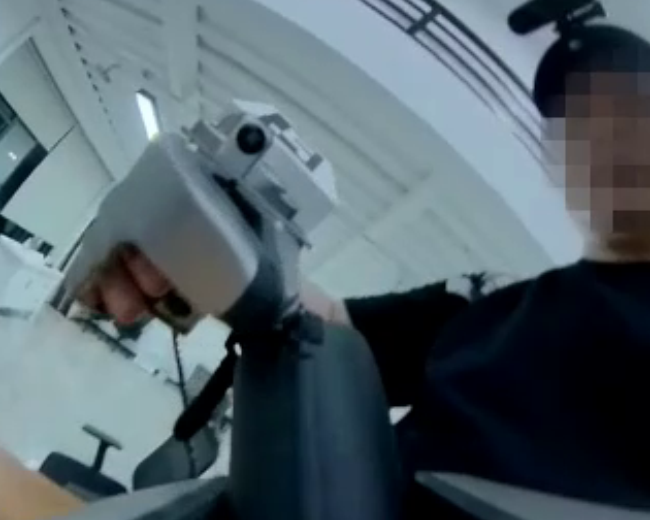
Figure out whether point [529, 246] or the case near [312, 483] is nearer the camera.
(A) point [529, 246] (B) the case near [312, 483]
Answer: (B) the case near [312, 483]
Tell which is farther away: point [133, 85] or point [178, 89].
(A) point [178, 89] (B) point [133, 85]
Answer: (B) point [133, 85]
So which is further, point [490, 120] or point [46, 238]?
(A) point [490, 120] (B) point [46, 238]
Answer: (B) point [46, 238]
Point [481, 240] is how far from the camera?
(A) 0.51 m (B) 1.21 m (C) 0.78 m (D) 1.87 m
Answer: (D) 1.87 m
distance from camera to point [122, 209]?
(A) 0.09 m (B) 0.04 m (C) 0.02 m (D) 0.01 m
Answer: (A) 0.09 m
